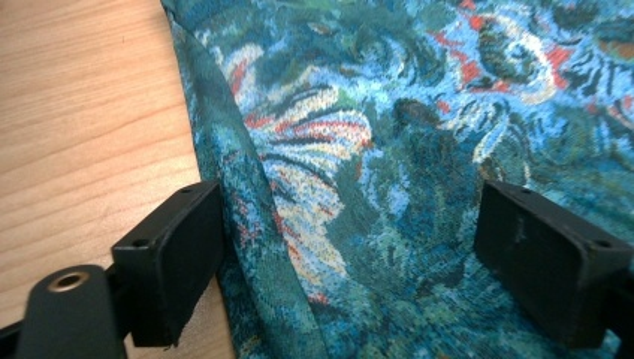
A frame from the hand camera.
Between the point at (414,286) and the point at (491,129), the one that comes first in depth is the point at (414,286).
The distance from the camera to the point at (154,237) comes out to 2.5in.
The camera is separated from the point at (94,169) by 4.6in.
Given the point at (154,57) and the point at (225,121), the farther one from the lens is the point at (154,57).
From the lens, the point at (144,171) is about 4.6in away.
